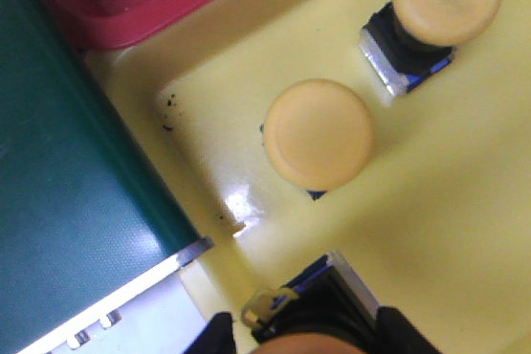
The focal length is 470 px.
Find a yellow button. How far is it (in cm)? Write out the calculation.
Position in the image: (318, 126)
Opposite edges: (301, 82), (336, 186)
Apparent span = sqrt((336 - 301)^2 + (186 - 82)^2) = 110 px
Actual span ≈ 3.9 cm
Distance from the camera = focal length * actual span / apparent span = 470 * 3.9 / 110 = 16.7 cm
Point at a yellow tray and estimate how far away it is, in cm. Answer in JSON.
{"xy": [475, 222], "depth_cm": 24.2}
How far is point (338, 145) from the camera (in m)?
0.165
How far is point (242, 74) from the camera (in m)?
0.237
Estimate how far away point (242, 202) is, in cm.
23.9
